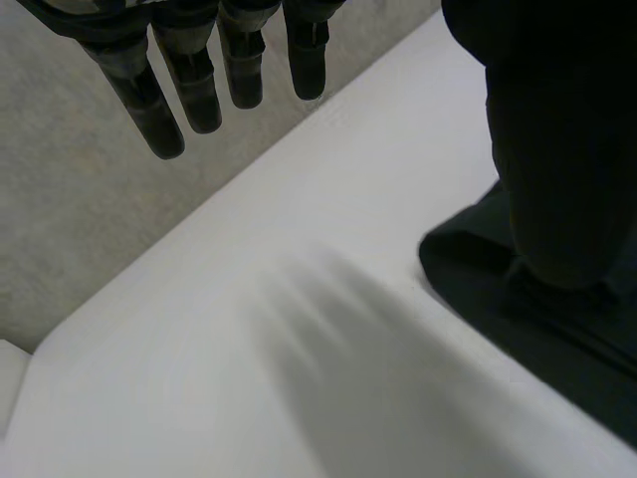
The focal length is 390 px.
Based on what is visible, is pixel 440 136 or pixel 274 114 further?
pixel 274 114

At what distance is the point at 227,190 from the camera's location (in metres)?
0.608

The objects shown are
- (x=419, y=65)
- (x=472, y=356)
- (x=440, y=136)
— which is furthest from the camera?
(x=419, y=65)

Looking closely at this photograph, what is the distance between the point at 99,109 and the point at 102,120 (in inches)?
0.61

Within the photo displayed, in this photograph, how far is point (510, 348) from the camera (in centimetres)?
20.9

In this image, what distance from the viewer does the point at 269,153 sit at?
0.627 metres

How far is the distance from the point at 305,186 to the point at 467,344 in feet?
0.996

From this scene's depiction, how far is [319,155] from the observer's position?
0.520 meters

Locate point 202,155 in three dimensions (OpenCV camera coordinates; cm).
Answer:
(-18.1, -13.4, 60.4)

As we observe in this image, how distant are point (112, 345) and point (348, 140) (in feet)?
1.247

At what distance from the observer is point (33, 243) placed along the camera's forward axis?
1.778ft

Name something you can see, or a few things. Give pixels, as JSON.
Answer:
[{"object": "shorts", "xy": [468, 264]}]

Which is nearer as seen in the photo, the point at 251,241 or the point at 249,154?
the point at 251,241

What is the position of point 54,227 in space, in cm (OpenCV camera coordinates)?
(-37.5, -2.1, 54.7)

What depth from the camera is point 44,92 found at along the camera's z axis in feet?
1.617

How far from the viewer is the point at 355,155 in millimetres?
464

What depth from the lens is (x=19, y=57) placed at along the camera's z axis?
472 mm

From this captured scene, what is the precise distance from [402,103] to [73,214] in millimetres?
480
